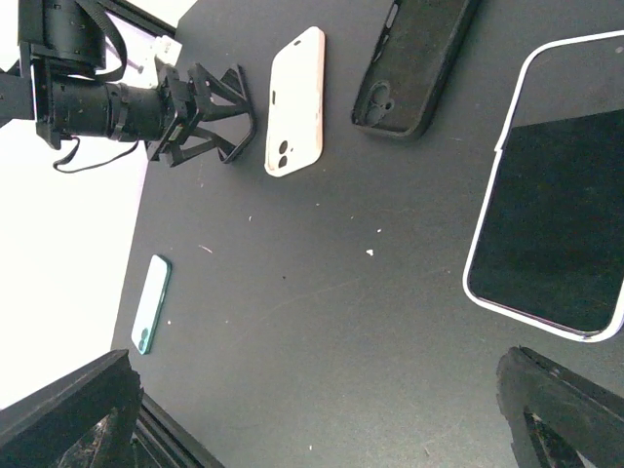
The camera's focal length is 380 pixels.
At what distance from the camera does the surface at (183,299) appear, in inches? The surface at (183,299) is at a depth of 20.6in.
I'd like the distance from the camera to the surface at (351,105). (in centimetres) Seen from the camera, the surface at (351,105) lies at a depth of 34.2cm.
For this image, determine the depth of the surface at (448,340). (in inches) Relative to the camera, the surface at (448,340) sits at a depth of 9.2in.
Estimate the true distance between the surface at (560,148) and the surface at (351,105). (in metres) The estimated distance from the surface at (351,105) to the surface at (560,148) is 0.187m.
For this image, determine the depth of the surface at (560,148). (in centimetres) The estimated depth of the surface at (560,148) from the camera is 19.6cm.
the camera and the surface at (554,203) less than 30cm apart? Yes.
